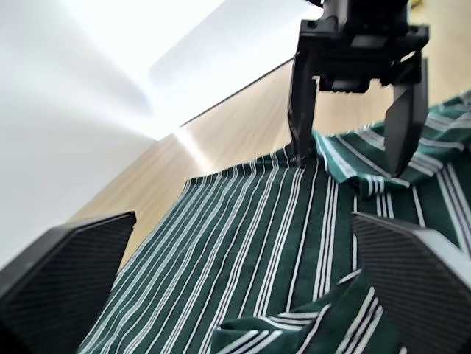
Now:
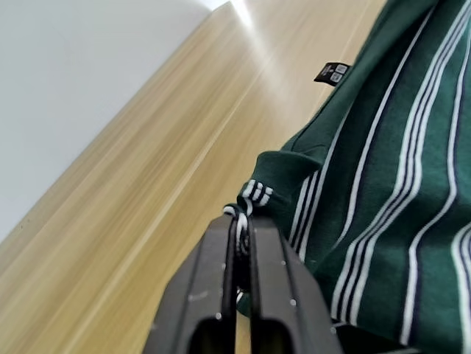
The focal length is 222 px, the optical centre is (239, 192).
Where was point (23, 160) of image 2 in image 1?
out of view
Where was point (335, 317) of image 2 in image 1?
on the gripper
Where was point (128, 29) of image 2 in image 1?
[64, 149]
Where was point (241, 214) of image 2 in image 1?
moved
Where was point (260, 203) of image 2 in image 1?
moved
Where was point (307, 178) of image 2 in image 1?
moved
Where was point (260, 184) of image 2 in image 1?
moved
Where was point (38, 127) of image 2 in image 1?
out of view
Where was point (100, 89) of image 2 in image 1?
[28, 198]
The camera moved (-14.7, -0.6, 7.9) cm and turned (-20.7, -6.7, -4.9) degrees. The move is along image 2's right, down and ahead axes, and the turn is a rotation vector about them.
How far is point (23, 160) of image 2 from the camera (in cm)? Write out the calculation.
Same point in image 1: out of view, so can't triangulate
Estimated depth ≈ 43.6 cm
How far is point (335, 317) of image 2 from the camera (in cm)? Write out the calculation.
Same point in image 1: it moves with the camera, so can't triangulate
Estimated depth ≈ 7.3 cm
